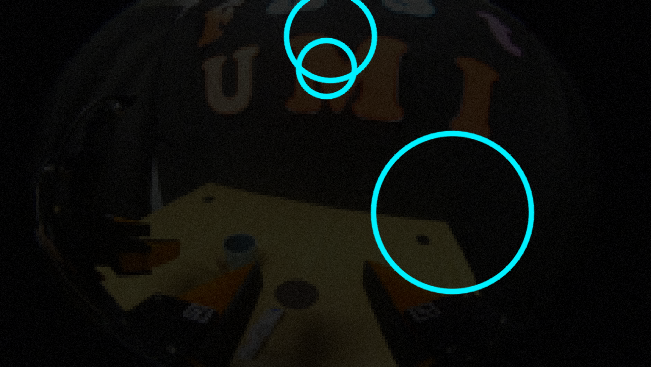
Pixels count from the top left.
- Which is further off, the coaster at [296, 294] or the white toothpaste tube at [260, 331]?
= coaster
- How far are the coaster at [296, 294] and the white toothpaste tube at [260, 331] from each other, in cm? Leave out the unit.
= 11.0
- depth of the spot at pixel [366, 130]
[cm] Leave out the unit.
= 48.0
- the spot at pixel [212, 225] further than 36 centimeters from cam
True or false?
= true
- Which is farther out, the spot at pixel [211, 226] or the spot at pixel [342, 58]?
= spot at pixel [211, 226]
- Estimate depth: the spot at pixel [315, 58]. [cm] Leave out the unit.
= 42.5
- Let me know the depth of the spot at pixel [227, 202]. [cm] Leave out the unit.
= 61.2
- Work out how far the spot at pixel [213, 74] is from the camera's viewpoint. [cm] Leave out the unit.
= 47.5
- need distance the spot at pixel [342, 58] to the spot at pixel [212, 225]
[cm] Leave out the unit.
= 61.6
